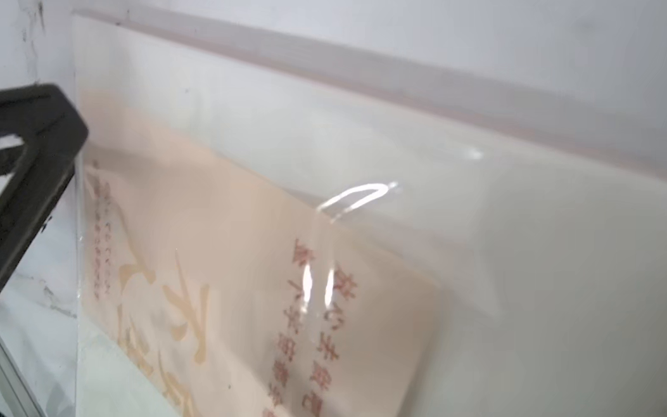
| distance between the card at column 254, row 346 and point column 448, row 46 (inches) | 3 |
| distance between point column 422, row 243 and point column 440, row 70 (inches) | 1 |
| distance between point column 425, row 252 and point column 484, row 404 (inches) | 1 |
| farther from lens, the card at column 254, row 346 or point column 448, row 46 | card at column 254, row 346 |
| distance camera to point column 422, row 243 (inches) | 3 |
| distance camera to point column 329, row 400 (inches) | 4 |
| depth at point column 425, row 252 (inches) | 3 |
